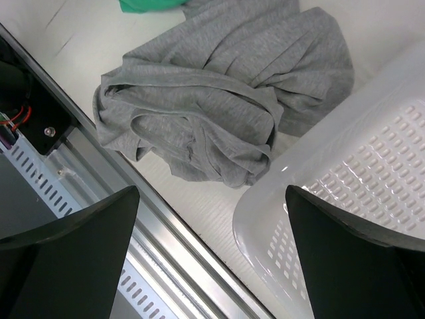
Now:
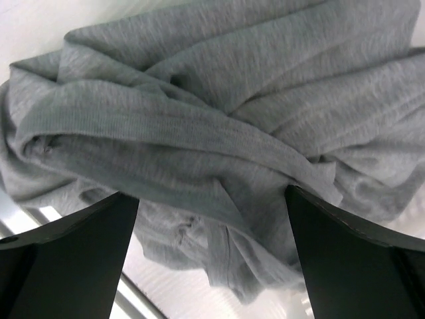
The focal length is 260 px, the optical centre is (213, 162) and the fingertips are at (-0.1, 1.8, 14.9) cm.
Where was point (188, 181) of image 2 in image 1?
[180, 104]
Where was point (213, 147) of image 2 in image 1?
[188, 83]
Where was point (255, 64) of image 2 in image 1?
[206, 41]
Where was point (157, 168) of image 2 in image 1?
[164, 101]
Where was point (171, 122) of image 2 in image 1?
[167, 76]
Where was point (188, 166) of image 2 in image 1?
[179, 96]
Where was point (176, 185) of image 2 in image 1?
[175, 107]
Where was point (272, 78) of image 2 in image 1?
[215, 45]
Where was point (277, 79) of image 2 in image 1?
[219, 45]
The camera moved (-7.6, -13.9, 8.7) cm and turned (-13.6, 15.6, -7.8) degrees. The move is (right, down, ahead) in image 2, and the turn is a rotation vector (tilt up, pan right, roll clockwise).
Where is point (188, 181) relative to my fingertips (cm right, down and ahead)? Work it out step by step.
Match in image 1: (180, 104)
Lens distortion: small
Without the rotation = (180, 104) rotated by (13.6, -15.6, 7.8) degrees = (111, 16)
Disparity in y = 16 - 181 = -165 px
Pixels from centre = 16 - 162 = -146 px
Depth = (focal length × move down - pixels from centre × move ahead) / disparity = (260 × (-13.9) - (-146) × 8.7) / (-165) = (-3614 - (-1270.2)) / (-165) = -2343.8 / (-165) = 14.2 cm
Right of the camera = (x - centre x) × depth / focal length = (188 - 213) × 14.2 / 260 = -1.4 cm
Down from the camera = (y - centre y) × depth / focal length = (181 - 162) × 14.2 / 260 = 1.0 cm
From the fingertips = (right, down, depth) - fingertips = (-1.4, 1.0, 14.2) - (-0.1, 1.8, 14.9) = (-1.3, -0.8, -0.7) cm
Between the fingers? maybe
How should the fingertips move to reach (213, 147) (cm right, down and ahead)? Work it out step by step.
Match in image 1: (188, 83)
Lens distortion: small
Without the rotation = (188, 83) rotated by (13.6, -15.6, 7.8) degrees = (123, -8)
Disparity in y = -8 - 147 = -155 px
Pixels from centre = -8 - 162 = -170 px
Depth = (focal length × move down - pixels from centre × move ahead) / disparity = (260 × (-13.9) - (-170) × 8.7) / (-155) = (-3614 - (-1479)) / (-155) = -2135 / (-155) = 13.8 cm
Right of the camera = (x - centre x) × depth / focal length = (213 - 213) × 13.8 / 260 = 0.0 cm
Down from the camera = (y - centre y) × depth / focal length = (147 - 162) × 13.8 / 260 = -0.8 cm
From the fingertips = (right, down, depth) - fingertips = (0.0, -0.8, 13.8) - (-0.1, 1.8, 14.9) = (0.1, -2.6, -1.1) cm
Between the fingers? no
